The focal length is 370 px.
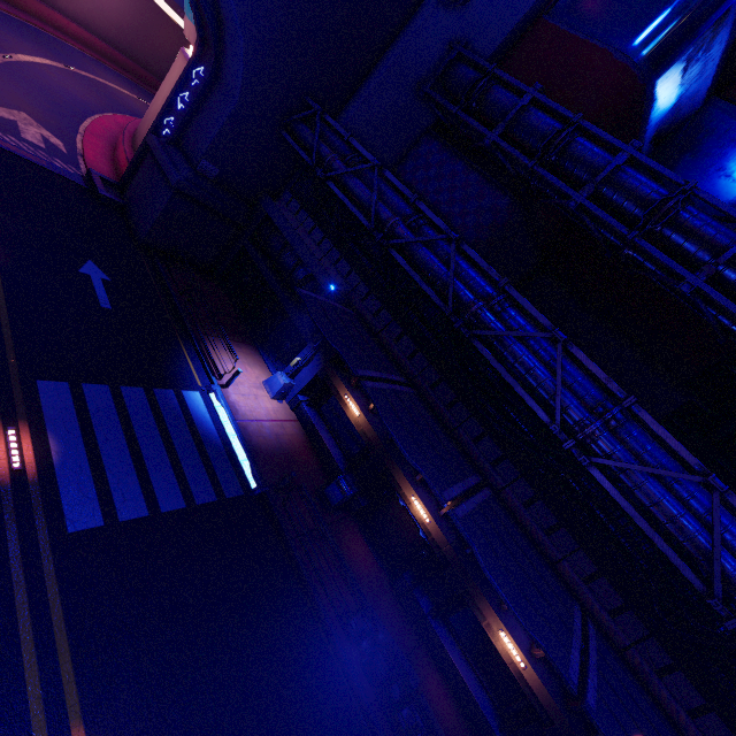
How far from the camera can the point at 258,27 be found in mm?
15070

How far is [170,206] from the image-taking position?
59.3ft

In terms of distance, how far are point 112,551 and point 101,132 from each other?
2868 centimetres

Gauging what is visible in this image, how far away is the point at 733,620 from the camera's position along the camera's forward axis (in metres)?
8.47

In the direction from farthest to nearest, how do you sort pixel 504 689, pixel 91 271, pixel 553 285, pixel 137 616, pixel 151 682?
pixel 553 285 → pixel 91 271 → pixel 504 689 → pixel 137 616 → pixel 151 682

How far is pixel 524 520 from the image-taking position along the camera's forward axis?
12.1 metres

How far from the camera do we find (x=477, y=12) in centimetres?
1752

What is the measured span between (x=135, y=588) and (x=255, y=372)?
1063 cm

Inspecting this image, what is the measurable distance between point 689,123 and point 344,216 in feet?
67.9

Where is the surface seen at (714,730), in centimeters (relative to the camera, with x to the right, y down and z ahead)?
(888, 929, 942)

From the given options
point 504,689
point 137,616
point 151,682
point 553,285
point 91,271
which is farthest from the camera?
point 553,285

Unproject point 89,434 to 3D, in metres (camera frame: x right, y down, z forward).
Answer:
(-7.68, 1.82, 10.14)

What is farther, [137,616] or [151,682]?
[137,616]

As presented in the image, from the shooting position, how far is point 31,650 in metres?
6.66

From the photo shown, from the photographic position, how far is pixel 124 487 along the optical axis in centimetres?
984

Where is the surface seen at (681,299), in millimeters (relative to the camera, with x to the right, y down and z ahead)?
(11762, -2568, 13812)

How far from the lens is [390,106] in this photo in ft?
62.5

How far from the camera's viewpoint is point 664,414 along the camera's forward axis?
19391 mm

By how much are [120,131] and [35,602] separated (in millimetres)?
32542

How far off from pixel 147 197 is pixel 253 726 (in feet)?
70.7

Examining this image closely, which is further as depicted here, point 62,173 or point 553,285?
point 553,285

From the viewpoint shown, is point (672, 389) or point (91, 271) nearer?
point (91, 271)

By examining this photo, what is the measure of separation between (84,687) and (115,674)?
0.52 m
